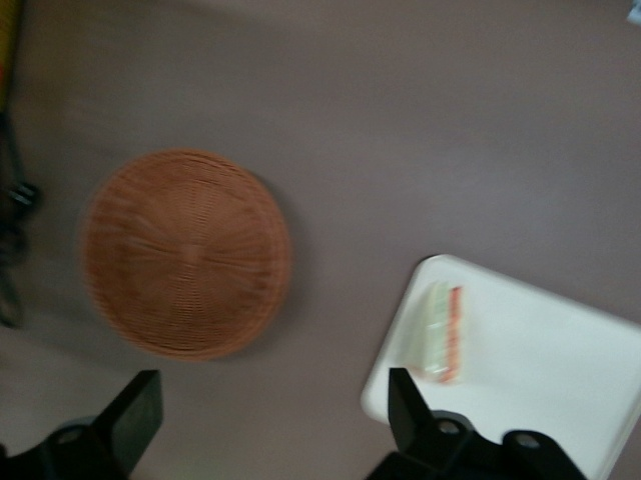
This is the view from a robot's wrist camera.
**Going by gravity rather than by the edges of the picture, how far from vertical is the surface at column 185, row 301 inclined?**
84 deg.

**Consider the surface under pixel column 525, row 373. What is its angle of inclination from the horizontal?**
0 deg.

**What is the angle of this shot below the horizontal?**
84 deg.

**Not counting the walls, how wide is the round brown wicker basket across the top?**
275 mm.

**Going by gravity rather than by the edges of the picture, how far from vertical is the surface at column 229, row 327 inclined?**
45 deg.

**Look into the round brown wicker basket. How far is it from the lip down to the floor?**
45 mm.

